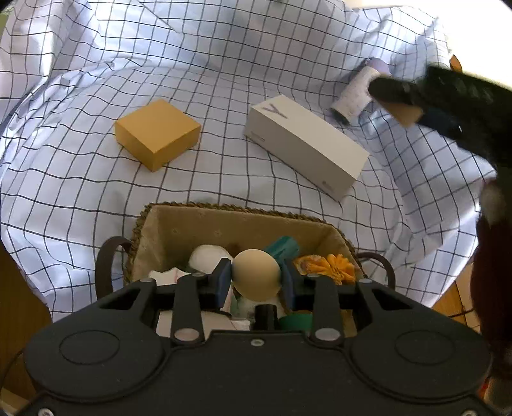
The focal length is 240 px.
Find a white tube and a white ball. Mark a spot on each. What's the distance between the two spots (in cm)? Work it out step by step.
White tube: pixel (355, 93), depth: about 44.2 cm
White ball: pixel (208, 256), depth: about 22.8 cm
Offset across the image: about 39.3 cm
Depth offset = 44.2 - 22.8 = 21.4 cm
Distance = sqrt(offset across the image^2 + depth offset^2) = sqrt(39.3^2 + 21.4^2) = 44.7 cm
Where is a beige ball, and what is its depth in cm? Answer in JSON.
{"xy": [256, 275], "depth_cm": 12.7}
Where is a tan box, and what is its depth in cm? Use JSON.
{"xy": [157, 134], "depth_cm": 26.0}
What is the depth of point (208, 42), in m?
0.417
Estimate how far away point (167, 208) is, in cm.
21.9
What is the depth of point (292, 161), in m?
0.338
